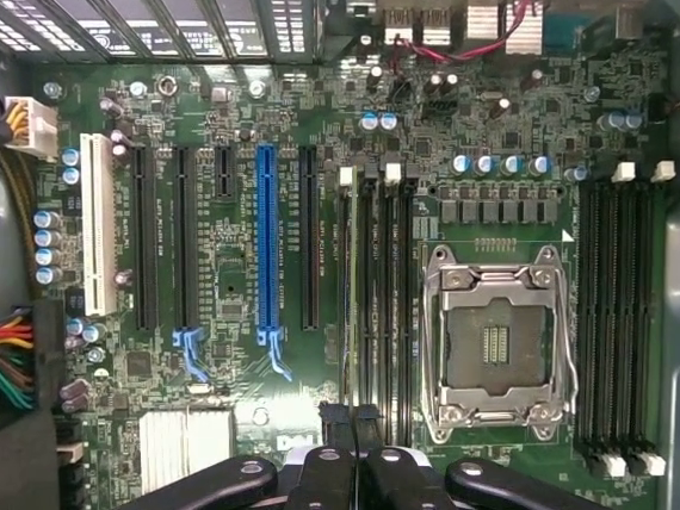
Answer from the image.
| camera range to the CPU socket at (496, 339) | 9.5 in |
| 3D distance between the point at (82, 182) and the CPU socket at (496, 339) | 8.5 in |
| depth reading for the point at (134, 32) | 8.0 in |
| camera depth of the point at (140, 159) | 8.8 in |
